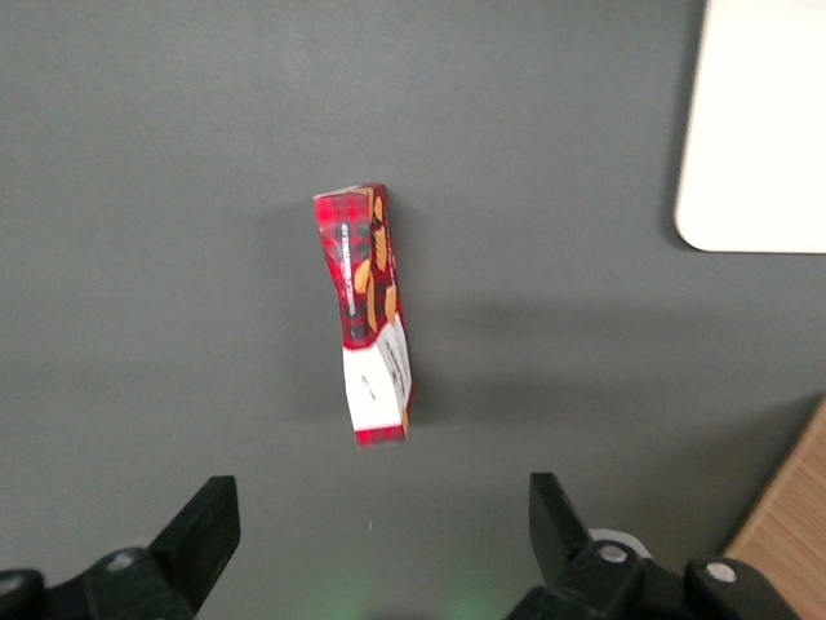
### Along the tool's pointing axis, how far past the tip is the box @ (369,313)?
Approximately 26.1 cm

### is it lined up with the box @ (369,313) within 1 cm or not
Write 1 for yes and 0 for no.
0

